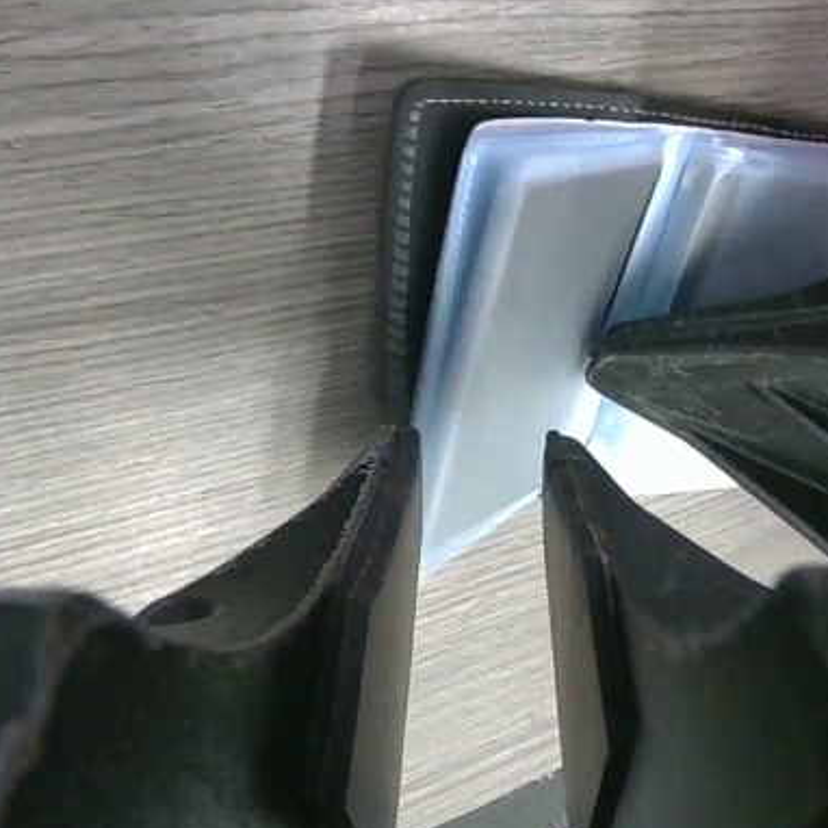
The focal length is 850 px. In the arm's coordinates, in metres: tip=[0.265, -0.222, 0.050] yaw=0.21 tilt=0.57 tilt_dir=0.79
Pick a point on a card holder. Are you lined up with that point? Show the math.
Card holder: pixel (399, 233)
Spot straight below the gripper: (410, 363)
Error right in the image ≈ 0.001 m
Error up in the image ≈ 0.027 m
Image right, in the arm's axes = (cos(yaw), sin(yaw)) = (cos(0.21), sin(0.21)) = (0.978, 0.208)
Image up, in the arm's axes = (-sin(yaw), cos(yaw)) = (-0.208, 0.978)
Move = error right × image right + error up × image up = 0.001 × (0.978, 0.208) + 0.027 × (-0.208, 0.978) = (-0.005, 0.027) m
New position = tip + move = (0.265, -0.222) + (-0.005, 0.027) = (0.260, -0.195) m
Length of the move = √((-0.005)² + 0.027²) = 0.027 m
Lined up (within 0.02 m)? 0.027 ≥ 0.02, so no
